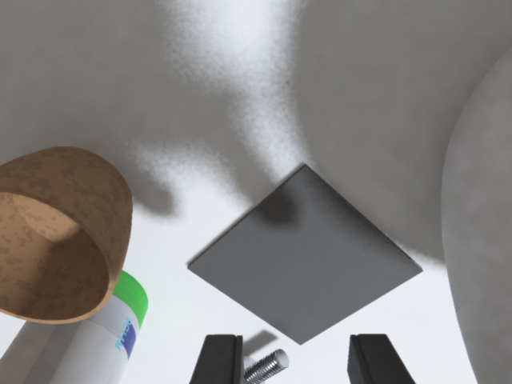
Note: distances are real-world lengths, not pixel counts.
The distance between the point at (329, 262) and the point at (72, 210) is 11 centimetres.
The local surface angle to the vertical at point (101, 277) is 8°.
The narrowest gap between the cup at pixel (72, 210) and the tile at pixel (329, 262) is 3 centimetres.
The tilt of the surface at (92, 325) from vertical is 0°.
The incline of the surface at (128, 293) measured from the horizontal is 90°.
